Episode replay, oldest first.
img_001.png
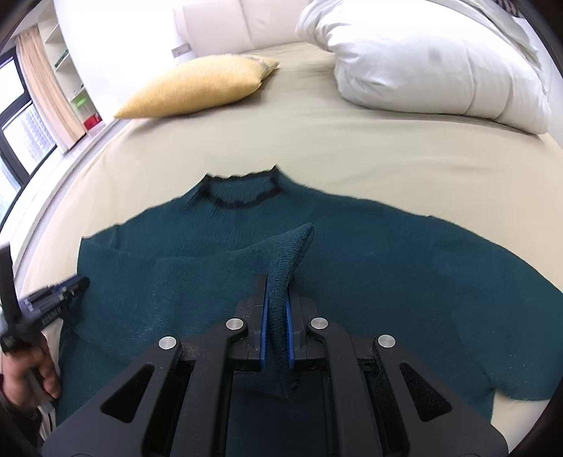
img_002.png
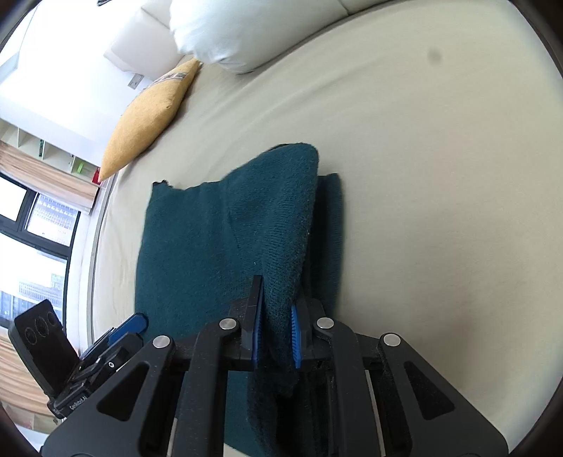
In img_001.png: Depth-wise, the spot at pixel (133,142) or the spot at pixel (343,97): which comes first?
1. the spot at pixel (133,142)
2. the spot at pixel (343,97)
2.

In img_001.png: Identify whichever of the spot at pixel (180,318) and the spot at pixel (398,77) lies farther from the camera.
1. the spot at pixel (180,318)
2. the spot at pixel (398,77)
2.

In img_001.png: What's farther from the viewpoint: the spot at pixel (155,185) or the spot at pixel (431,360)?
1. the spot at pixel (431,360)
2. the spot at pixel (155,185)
2.

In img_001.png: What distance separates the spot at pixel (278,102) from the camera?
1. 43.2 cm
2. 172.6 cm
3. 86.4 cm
1.

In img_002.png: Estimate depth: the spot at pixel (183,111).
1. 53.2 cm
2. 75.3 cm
1.

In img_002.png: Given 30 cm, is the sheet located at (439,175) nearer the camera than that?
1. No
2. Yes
2.

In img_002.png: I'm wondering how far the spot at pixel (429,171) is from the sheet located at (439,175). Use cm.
1.0 cm.

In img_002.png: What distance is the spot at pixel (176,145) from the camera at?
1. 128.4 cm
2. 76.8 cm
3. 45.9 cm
3.

